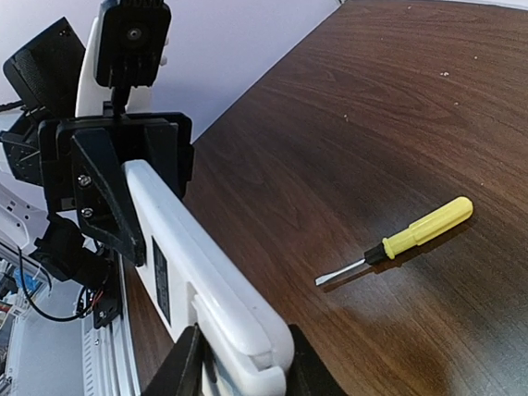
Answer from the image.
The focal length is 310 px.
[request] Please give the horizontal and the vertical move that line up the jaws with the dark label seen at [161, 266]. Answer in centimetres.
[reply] Left 2.9 centimeters, up 1.3 centimeters.
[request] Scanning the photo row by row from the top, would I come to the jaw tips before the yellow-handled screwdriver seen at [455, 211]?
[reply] No.
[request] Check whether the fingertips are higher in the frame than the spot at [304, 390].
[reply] Yes.
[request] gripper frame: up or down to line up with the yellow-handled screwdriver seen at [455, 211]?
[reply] Down.
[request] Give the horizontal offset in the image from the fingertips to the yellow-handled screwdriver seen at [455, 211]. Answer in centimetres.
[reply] Right 17.0 centimeters.
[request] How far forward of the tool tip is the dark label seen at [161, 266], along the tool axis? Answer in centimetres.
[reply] 2.3 centimeters.
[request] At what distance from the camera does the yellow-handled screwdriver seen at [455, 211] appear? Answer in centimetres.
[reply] 20.4 centimeters.
